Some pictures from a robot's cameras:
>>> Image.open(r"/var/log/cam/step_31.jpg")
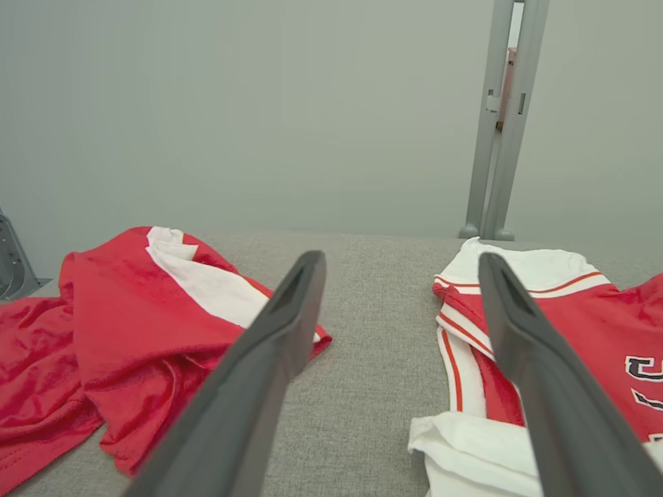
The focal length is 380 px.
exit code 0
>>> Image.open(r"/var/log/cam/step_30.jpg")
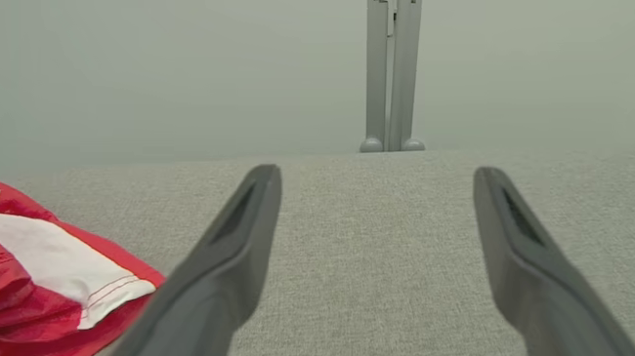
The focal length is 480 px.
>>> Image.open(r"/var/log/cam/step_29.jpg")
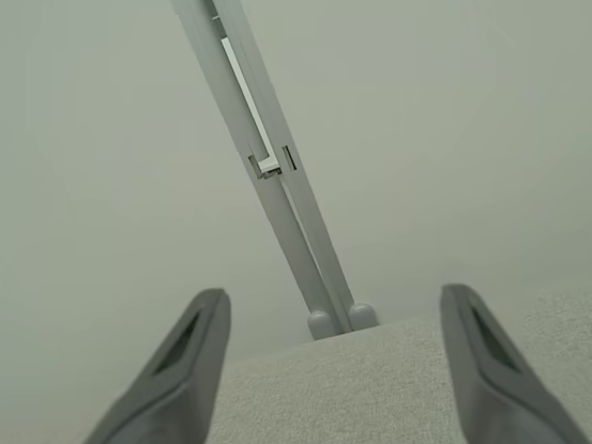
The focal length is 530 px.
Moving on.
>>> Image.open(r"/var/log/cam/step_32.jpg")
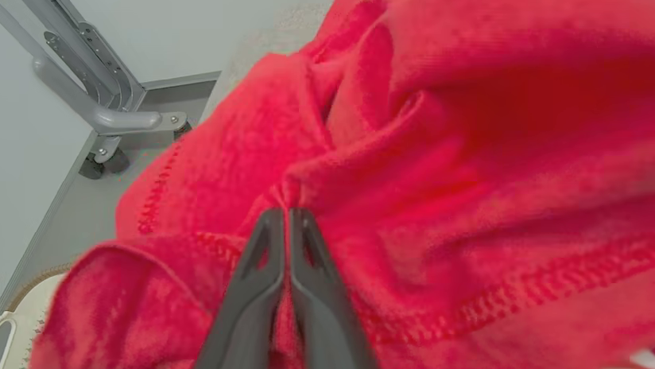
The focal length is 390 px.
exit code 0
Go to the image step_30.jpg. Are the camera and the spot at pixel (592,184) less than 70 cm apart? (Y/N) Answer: Y
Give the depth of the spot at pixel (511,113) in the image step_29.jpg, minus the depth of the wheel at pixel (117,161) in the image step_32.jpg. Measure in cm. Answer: -12.9 cm
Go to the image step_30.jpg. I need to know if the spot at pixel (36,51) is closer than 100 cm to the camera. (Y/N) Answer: Y
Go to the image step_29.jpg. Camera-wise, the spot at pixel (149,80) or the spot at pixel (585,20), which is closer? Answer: the spot at pixel (585,20)
